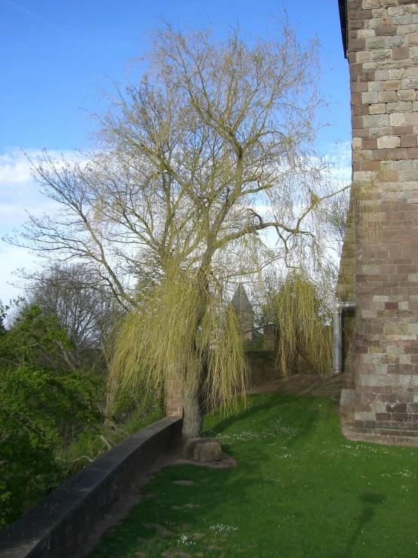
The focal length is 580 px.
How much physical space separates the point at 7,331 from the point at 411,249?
6585mm

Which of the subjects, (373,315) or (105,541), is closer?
(105,541)

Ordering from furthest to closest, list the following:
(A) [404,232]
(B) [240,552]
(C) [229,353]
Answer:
(A) [404,232]
(C) [229,353]
(B) [240,552]

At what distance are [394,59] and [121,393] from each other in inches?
312

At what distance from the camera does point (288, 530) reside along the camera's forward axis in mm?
5355

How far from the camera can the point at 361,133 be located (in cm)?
981

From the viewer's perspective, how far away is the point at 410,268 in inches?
378

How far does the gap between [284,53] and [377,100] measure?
1948 millimetres

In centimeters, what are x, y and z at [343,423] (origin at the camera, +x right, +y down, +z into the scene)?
(251, 269, 1076)

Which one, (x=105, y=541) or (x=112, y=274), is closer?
(x=105, y=541)

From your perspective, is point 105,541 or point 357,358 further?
point 357,358

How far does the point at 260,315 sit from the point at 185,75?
13.0ft

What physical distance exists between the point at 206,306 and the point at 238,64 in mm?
3949

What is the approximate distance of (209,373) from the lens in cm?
828

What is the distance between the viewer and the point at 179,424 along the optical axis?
10.6m

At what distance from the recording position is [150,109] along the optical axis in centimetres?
933

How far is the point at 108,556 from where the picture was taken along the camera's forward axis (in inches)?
183

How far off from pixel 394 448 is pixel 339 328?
2354 mm

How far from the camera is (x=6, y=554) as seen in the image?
372cm

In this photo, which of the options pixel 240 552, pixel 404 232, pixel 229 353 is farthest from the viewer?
pixel 404 232

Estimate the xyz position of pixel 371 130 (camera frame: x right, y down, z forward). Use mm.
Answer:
(2765, -2527, 9812)

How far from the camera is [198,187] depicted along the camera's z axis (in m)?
8.79

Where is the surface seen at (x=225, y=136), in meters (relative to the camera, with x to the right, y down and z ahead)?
(0.26, -2.19, 8.86)
